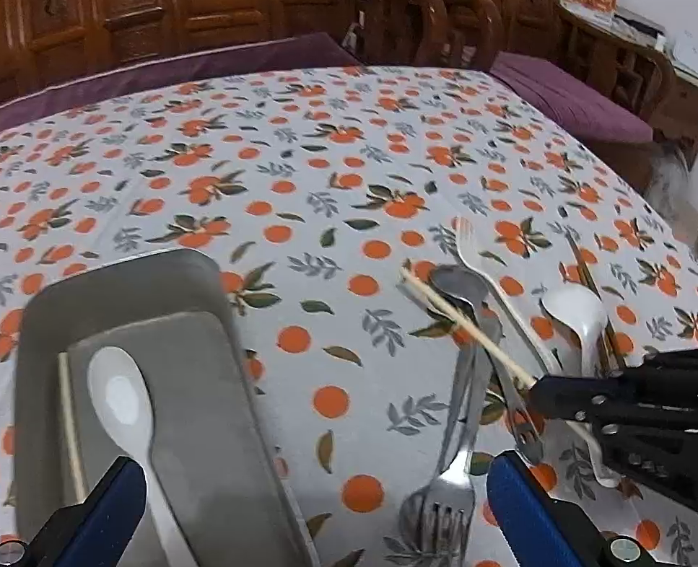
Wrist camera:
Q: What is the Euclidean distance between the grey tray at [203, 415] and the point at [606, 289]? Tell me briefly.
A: Looks like 0.336 m.
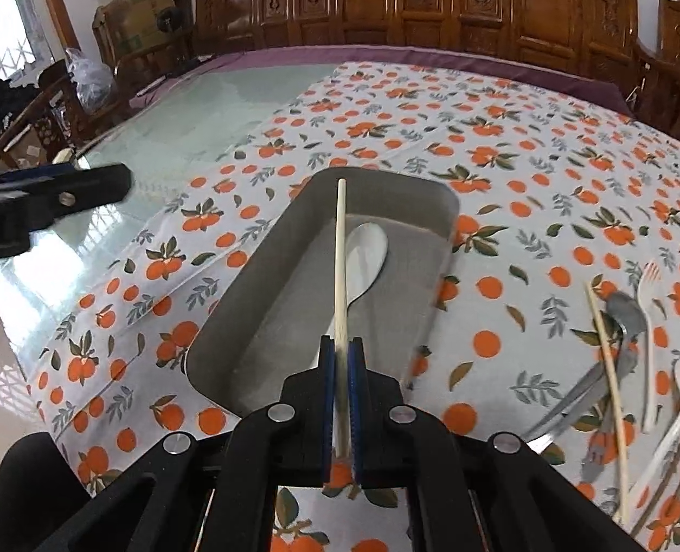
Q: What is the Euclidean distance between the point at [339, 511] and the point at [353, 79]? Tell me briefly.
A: Looks like 0.639 m.
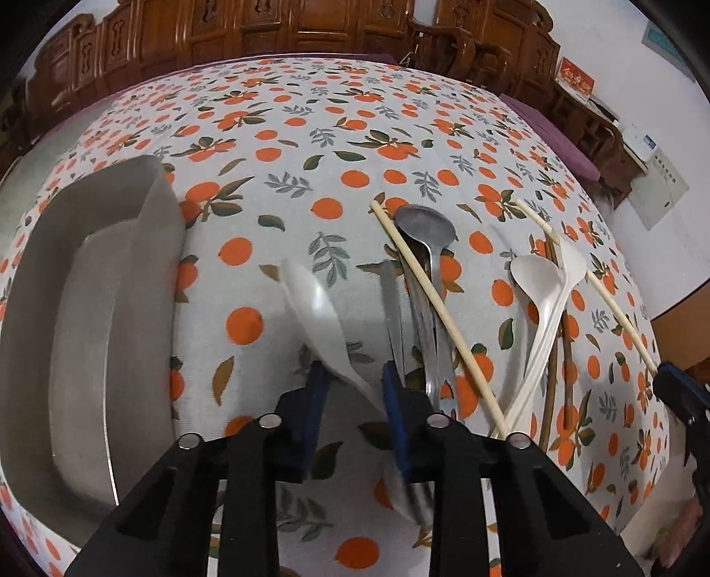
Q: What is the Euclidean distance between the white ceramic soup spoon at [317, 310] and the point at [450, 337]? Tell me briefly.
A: Looks like 0.076 m.
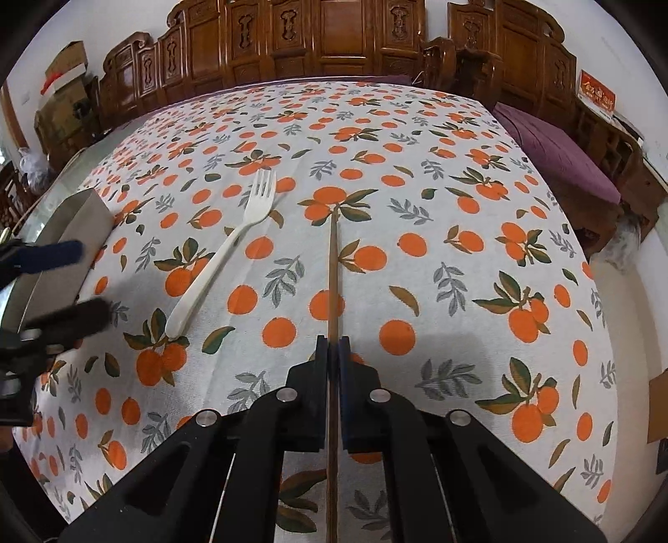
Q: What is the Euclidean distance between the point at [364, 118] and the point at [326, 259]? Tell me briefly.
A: Looks like 0.254 m.
